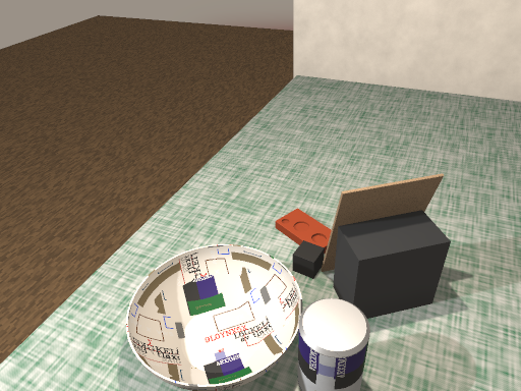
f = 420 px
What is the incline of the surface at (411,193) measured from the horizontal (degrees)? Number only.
75

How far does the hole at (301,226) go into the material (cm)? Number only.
0.3

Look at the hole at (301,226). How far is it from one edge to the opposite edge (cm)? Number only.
2.7

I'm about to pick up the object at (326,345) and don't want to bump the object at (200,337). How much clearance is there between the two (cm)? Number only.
0.4

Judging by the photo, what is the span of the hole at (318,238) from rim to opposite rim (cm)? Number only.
2.4

